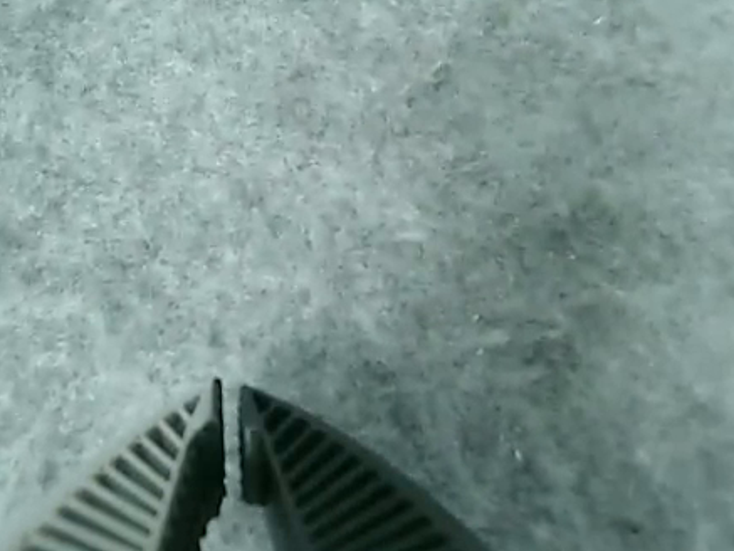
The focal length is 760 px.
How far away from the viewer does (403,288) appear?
15.9 centimetres

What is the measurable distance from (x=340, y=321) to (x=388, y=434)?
0.03 m

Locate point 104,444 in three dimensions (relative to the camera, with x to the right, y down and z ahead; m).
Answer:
(-0.053, 0.034, 0.149)

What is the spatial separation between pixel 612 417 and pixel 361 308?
0.174 feet

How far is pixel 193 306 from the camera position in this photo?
15.7cm

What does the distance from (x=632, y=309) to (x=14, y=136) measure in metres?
0.14

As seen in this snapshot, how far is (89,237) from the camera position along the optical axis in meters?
0.16

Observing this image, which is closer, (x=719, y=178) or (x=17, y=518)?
(x=17, y=518)

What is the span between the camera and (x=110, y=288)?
15.8 cm

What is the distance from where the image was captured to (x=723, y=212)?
0.542 ft

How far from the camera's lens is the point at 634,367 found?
0.16 meters

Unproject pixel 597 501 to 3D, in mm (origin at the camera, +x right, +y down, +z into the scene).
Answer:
(43, 43, 148)

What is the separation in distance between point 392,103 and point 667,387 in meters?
0.08

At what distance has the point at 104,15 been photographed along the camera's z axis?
17.5 cm

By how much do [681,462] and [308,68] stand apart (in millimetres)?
113

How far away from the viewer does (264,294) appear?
0.16 metres

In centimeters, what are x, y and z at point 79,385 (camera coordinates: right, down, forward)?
(-5.9, 2.3, 15.2)

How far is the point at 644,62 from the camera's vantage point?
0.573 ft

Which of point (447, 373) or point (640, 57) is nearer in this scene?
point (447, 373)

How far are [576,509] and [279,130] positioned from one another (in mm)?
99
